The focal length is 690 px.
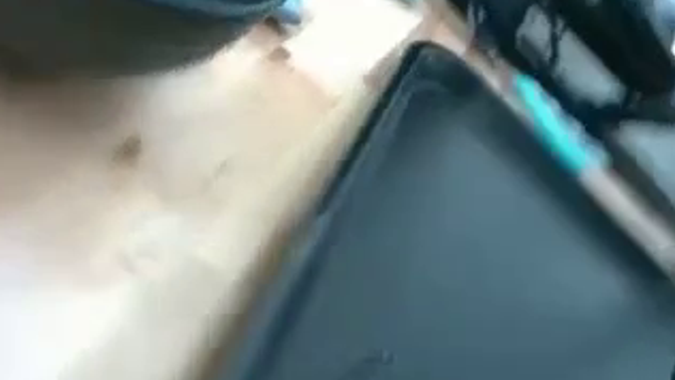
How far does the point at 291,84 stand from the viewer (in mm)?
386

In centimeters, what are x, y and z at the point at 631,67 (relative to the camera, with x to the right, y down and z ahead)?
(30.6, -13.0, 69.6)

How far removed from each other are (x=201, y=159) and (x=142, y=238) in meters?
0.057

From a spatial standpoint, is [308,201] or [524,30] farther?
[524,30]

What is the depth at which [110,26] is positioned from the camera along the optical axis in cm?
23.6

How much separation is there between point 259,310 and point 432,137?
0.233 m

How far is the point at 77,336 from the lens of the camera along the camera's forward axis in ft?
0.698

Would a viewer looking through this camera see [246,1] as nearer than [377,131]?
Yes

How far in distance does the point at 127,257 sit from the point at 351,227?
11.4cm

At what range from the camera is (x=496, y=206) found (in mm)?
453

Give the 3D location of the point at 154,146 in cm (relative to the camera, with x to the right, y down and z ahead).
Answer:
(-6.8, -1.6, 28.7)

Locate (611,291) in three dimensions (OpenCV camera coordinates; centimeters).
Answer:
(20.3, 7.4, 48.3)

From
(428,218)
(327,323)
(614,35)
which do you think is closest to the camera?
(327,323)

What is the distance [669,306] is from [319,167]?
36.5 centimetres

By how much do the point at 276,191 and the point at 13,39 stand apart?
113mm

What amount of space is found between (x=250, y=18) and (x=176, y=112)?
0.074 m

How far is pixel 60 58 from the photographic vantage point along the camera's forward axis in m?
0.251

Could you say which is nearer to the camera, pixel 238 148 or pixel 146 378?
pixel 146 378

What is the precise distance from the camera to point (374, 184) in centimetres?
36.8

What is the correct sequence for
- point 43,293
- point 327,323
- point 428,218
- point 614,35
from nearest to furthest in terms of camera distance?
point 43,293
point 327,323
point 428,218
point 614,35

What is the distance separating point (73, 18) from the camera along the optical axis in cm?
23.3

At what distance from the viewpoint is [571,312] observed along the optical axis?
1.378 ft

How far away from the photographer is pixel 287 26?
42.7 centimetres
